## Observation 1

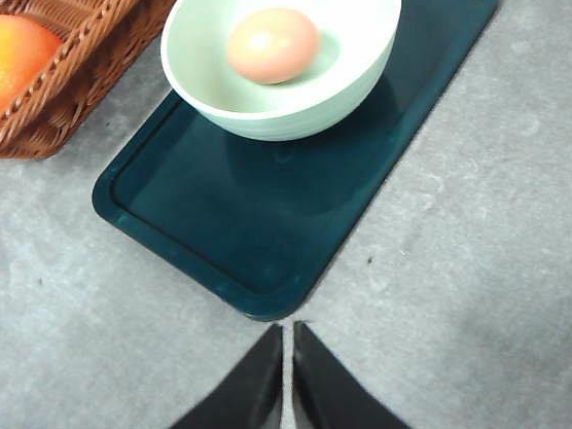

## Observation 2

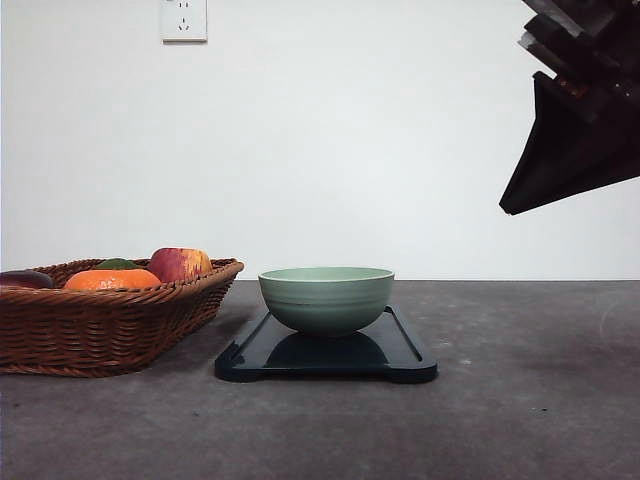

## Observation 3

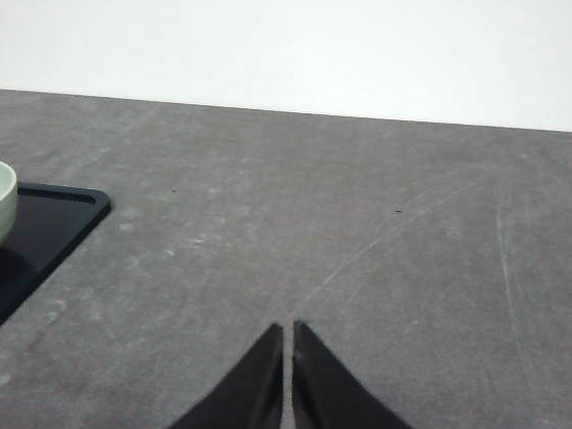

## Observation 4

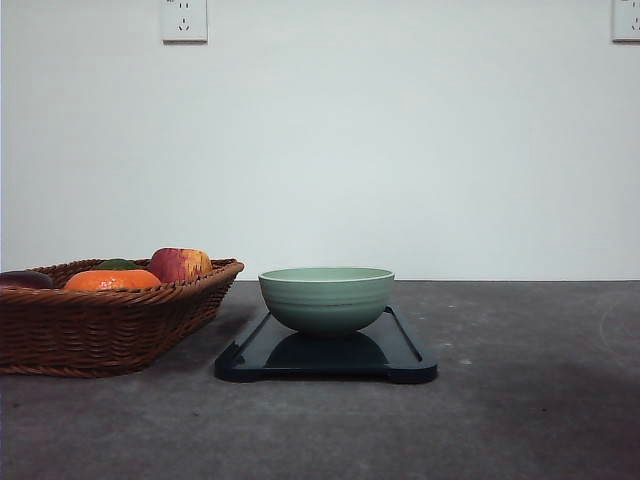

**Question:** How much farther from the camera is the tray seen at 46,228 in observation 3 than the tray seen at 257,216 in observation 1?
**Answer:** 120 mm

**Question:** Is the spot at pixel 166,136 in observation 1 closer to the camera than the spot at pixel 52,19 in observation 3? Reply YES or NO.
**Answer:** YES

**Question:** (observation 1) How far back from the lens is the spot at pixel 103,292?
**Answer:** roughly 279 mm

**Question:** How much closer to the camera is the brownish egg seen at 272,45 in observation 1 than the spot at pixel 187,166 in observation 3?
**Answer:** 248 mm

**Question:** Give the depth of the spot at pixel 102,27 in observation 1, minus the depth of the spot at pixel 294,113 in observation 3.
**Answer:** -418 mm

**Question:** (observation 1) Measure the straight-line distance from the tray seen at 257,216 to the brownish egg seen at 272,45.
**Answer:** roughly 100 mm

